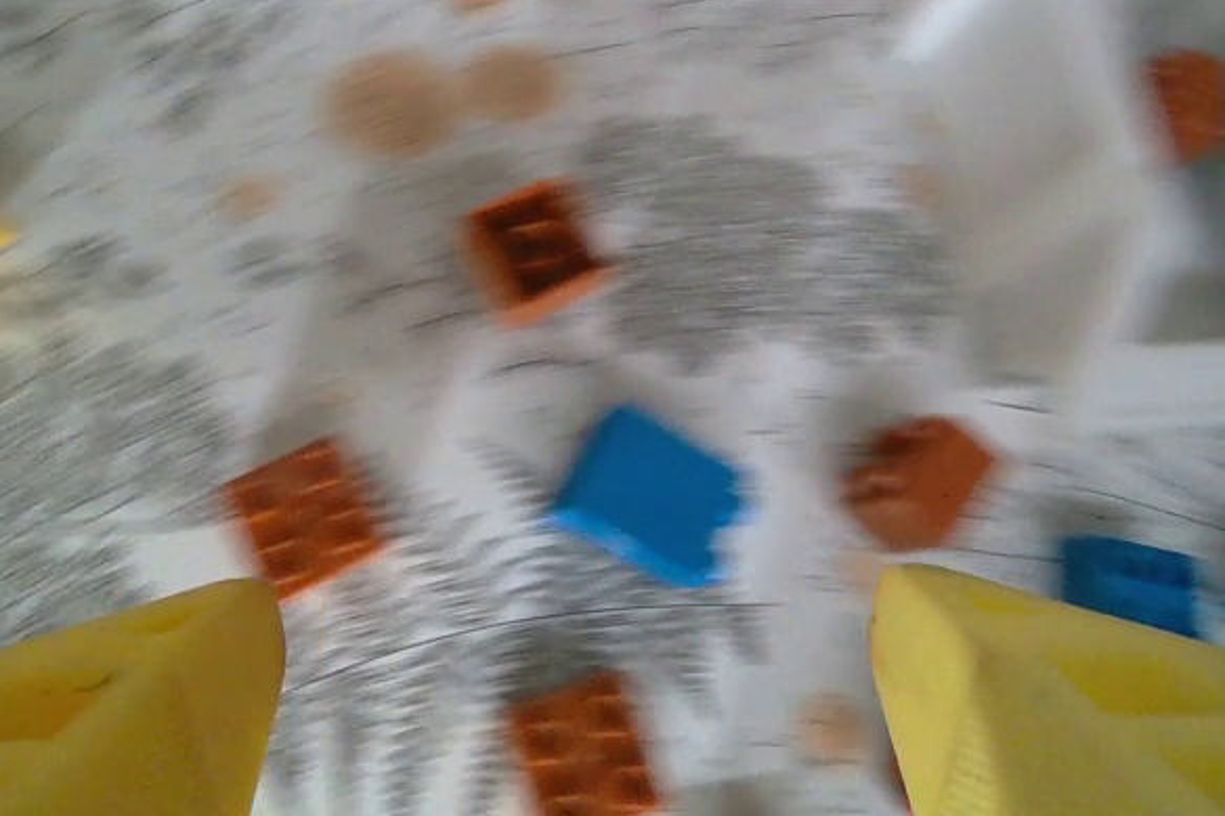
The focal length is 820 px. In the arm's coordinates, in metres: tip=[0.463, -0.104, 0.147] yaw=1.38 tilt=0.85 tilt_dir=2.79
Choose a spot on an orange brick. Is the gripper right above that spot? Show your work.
Orange brick: pixel (923, 468)
Going straight down, the gripper lands at: (487, 631)
Offset right in the image ≈ 0.110 m
Offset up in the image ≈ 0.038 m
Image right, in the arm's axes = (cos(yaw), sin(yaw)) = (cos(1.38), sin(1.38)) = (0.190, 0.982)
Image up, in the arm's axes = (-sin(yaw), cos(yaw)) = (-0.982, 0.190)
Move = offset right × image right + offset up × image up = 0.110 × (0.190, 0.982) + 0.038 × (-0.982, 0.190) = (-0.016, 0.115) m
Target = tip + move = (0.463, -0.104) + (-0.016, 0.115) = (0.447, 0.011) m
Length of the move = √((-0.016)² + 0.115²) = 0.116 m
Lined up (within 0.02 m)? 0.116 ≥ 0.02, so no
